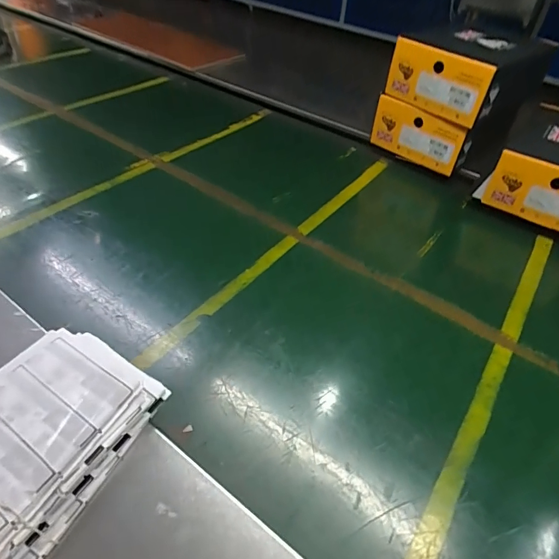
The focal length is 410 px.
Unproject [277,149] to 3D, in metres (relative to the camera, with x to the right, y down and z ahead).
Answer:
(-0.005, -0.339, 1.068)

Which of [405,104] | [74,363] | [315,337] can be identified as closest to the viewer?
[74,363]

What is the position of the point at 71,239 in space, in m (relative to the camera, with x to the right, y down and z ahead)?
(-0.325, -0.064, 0.651)

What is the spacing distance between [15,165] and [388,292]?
95.9cm

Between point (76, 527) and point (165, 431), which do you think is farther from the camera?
point (165, 431)

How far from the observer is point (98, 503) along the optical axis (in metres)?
0.362

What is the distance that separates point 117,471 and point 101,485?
0.053 ft

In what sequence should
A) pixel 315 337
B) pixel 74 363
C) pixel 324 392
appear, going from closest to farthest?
pixel 74 363
pixel 324 392
pixel 315 337

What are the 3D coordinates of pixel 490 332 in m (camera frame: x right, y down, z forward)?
(0.295, 0.074, 0.568)

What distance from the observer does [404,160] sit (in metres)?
0.885

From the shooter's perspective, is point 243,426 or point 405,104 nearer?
point 243,426

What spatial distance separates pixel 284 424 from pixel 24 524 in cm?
24.1

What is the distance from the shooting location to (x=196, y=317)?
55.4 cm

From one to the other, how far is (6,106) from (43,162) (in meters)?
0.200

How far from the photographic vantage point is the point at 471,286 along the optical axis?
88.4 cm

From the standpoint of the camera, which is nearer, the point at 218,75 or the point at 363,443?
the point at 363,443

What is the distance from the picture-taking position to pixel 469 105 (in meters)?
0.723

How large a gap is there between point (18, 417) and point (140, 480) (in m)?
0.131

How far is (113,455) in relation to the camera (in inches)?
15.10

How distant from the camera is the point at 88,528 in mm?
349

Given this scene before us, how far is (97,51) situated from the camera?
1284mm

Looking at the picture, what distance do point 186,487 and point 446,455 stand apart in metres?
0.270

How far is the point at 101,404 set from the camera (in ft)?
1.285
